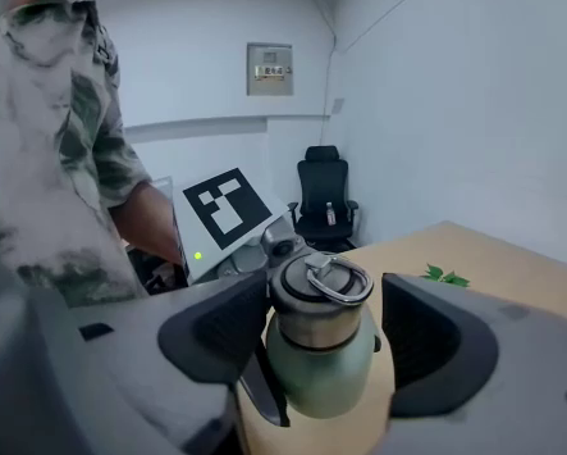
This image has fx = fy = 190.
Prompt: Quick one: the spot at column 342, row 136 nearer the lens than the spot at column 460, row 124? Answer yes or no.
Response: no

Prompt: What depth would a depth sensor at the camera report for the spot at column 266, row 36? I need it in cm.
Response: 141 centimeters

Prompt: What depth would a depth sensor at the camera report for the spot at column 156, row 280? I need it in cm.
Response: 174 centimeters

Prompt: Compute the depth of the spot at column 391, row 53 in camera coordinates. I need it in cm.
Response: 86 centimeters

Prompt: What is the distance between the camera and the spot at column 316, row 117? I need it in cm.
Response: 183 centimeters

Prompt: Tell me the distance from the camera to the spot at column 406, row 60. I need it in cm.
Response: 77 centimeters

